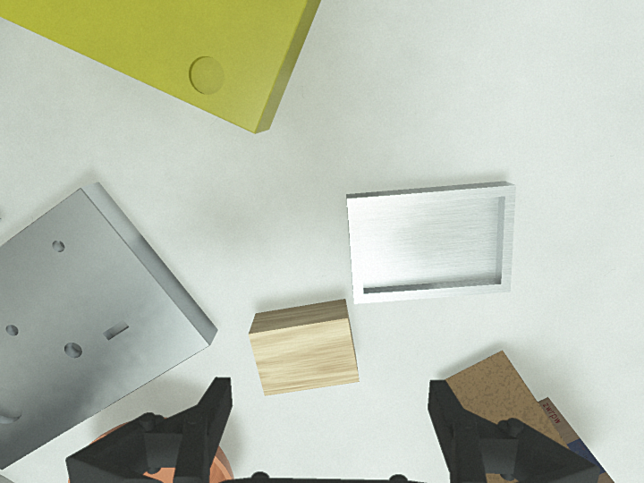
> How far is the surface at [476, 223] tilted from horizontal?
0°
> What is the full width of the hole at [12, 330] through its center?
0.7 cm
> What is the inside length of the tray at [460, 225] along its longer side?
7.2 cm
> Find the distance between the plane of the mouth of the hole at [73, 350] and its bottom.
0.7 cm
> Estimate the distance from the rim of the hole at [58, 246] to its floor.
0.6 cm
